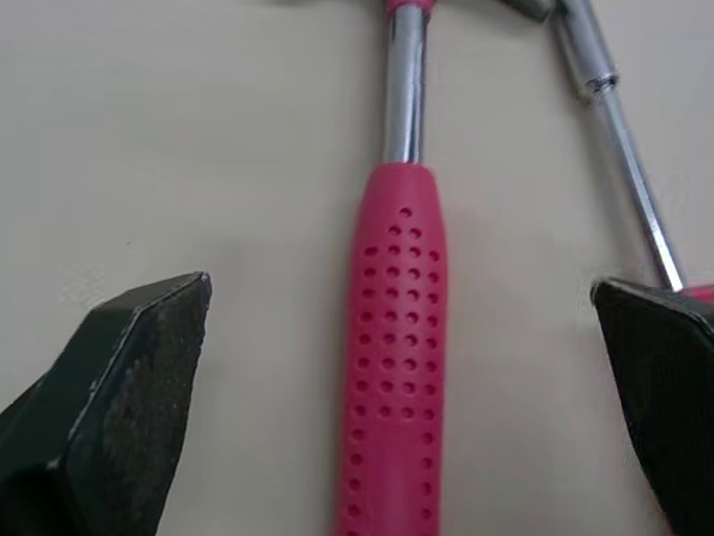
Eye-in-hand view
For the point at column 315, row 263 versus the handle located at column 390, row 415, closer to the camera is the handle located at column 390, row 415.
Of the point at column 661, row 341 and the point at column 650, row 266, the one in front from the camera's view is the point at column 661, row 341.
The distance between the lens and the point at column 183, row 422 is 0.08m.
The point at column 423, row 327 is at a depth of 0.11m.
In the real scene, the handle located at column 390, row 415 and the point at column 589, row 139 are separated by 0.09m, point to point.
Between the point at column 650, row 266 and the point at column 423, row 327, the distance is 0.06m.
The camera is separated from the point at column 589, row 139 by 0.14m.
